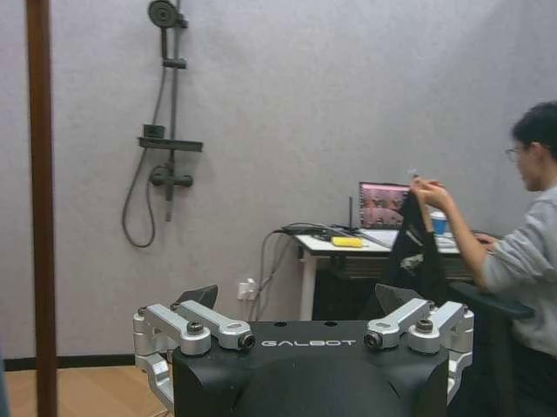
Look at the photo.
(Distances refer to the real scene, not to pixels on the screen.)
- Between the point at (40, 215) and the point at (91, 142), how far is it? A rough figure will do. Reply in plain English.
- Estimated: 68 centimetres.
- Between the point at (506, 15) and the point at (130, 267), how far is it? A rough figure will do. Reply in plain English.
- Estimated: 242 centimetres.
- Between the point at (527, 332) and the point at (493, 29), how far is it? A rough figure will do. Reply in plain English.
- Estimated: 168 centimetres.
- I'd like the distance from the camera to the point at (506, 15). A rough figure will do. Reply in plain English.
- It's roughly 173 centimetres from the lens.
